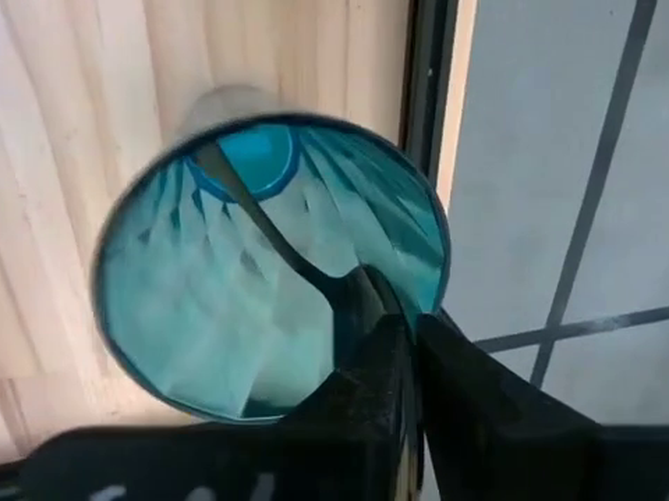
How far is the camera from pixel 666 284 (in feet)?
5.744

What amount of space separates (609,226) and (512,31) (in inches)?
31.68

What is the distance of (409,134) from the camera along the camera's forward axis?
0.871ft

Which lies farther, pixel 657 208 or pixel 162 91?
pixel 657 208

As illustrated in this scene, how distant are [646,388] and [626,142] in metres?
1.320

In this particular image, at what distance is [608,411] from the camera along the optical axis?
6.600ft

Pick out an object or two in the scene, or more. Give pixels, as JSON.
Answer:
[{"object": "metal spoon", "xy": [280, 238]}]

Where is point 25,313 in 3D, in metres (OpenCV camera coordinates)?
(-0.170, 0.035, 0.261)

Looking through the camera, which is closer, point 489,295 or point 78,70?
point 78,70

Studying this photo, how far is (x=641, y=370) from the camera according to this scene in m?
1.954

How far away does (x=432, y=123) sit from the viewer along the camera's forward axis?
0.262 m

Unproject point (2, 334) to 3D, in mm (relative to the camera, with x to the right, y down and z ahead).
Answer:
(-184, 47, 263)

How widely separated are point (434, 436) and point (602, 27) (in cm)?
147.3

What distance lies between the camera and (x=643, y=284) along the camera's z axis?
1709mm

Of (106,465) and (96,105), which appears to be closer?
(106,465)

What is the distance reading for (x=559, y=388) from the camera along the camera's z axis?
1.830 m

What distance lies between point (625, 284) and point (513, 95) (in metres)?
0.973

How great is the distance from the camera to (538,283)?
1546 millimetres
